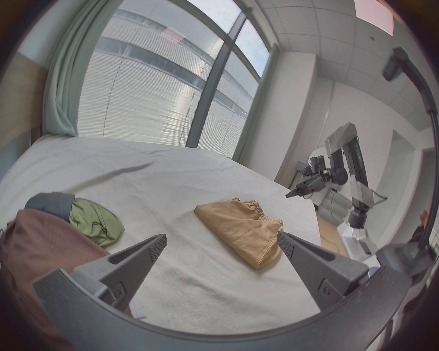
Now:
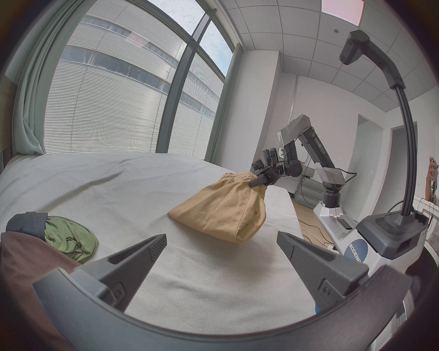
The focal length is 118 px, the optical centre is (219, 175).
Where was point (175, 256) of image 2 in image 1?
[197, 254]
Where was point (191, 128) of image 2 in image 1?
[222, 125]
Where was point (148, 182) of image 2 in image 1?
[178, 175]
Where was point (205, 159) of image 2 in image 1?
[233, 158]
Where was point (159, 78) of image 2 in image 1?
[193, 73]
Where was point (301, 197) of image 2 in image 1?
[326, 211]
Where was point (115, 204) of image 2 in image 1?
[144, 194]
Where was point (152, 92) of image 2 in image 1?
[185, 86]
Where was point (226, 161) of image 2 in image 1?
[253, 162]
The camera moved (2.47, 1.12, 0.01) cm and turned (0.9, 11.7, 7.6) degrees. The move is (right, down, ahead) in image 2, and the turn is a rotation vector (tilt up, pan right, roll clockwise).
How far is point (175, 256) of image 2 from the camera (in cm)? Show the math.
In image 1: (197, 254)
Lens distortion: too large to triangulate
Depth ≈ 21.9 cm
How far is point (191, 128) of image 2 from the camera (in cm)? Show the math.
In image 1: (222, 125)
Lens distortion: small
Without the rotation = (222, 125) rotated by (-0.9, -11.7, -7.6) degrees = (191, 128)
Shift in x = 191 - 191 = 0 px, too small to triangulate
Depth ≈ 175.4 cm
